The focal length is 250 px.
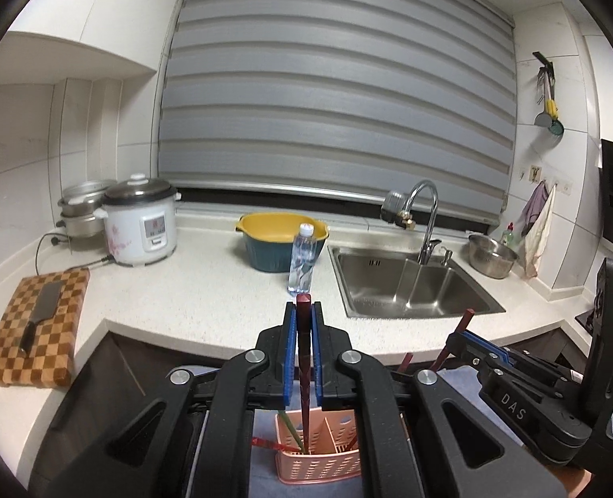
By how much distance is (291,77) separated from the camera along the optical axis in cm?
75.2

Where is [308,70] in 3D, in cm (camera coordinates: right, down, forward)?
(0.8, -66.9, 74.4)

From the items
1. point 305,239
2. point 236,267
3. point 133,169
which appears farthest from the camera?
point 133,169

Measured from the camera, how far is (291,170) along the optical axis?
905 millimetres

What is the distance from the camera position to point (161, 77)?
0.682 m

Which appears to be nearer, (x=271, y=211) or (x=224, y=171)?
(x=224, y=171)

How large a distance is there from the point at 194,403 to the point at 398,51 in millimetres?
1147

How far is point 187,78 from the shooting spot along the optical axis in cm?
71.6

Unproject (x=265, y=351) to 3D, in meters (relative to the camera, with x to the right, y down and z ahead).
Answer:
(-0.015, 0.038, 0.084)

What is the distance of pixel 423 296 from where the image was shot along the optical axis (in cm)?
95.8

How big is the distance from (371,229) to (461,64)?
0.924 metres

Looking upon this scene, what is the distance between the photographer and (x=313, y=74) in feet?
2.465

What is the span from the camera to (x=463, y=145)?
87.0 centimetres

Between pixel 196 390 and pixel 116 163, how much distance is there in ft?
3.787

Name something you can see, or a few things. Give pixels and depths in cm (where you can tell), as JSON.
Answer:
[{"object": "green stick", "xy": [294, 434], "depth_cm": 23.0}, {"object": "dark red chopstick", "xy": [304, 369]}, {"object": "sink", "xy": [410, 285], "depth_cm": 94.9}, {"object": "yellow-and-teal basin", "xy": [281, 241]}, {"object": "pink holder", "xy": [319, 462]}, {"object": "rice cooker", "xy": [140, 221], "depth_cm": 54.6}]

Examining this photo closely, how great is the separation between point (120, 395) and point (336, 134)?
1114 mm

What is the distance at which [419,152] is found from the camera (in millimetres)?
888

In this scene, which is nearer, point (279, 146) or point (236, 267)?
point (236, 267)
